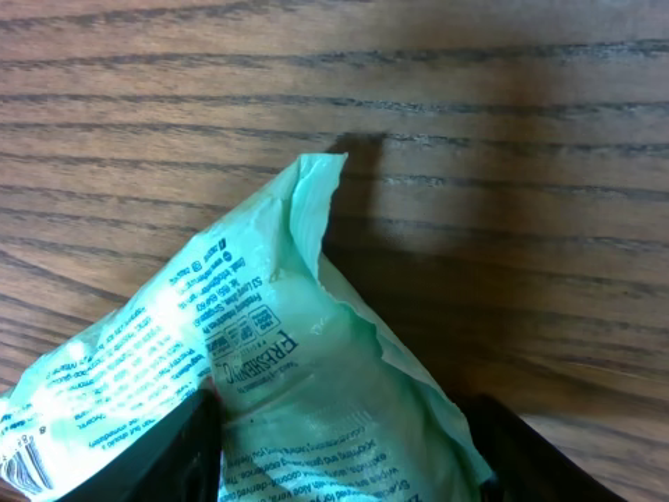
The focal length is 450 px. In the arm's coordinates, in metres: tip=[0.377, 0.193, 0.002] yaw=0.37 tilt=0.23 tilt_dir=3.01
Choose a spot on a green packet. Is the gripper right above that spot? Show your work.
Green packet: pixel (250, 318)
Spot straight below the gripper: (354, 414)
Offset right in the image ≈ -0.018 m
Offset up in the image ≈ 0.024 m
Image right, in the arm's axes = (cos(yaw), sin(yaw)) = (cos(0.37), sin(0.37)) = (0.932, 0.362)
Image up, in the arm's axes = (-sin(yaw), cos(yaw)) = (-0.362, 0.932)
Move = offset right × image right + offset up × image up = -0.018 × (0.932, 0.362) + 0.024 × (-0.362, 0.932) = (-0.025, 0.016) m
Goal = tip + move = (0.377, 0.193) + (-0.025, 0.016) = (0.352, 0.209) m
Length of the move = √((-0.025)² + 0.016²) = 0.030 m
Lined up (within 0.02 m)? 0.030 ≥ 0.02, so no
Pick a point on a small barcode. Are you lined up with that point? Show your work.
Small barcode: pixel (22, 472)
Spot straight below the gripper: (354, 414)
Offset right in the image ≈ -0.076 m
Offset up in the image ≈ -0.020 m
Image right, in the arm's axes = (cos(yaw), sin(yaw)) = (cos(0.37), sin(0.37)) = (0.932, 0.362)
Image up, in the arm's axes = (-sin(yaw), cos(yaw)) = (-0.362, 0.932)
Move = offset right × image right + offset up × image up = -0.076 × (0.932, 0.362) + (-0.020) × (-0.362, 0.932) = (-0.064, -0.046) m
Goal = tip + move = (0.377, 0.193) + (-0.064, -0.046) = (0.313, 0.147) m
Length of the move = √((-0.064)² + (-0.046)²) = 0.079 m
Lined up (within 0.02 m)? 0.079 ≥ 0.02, so no
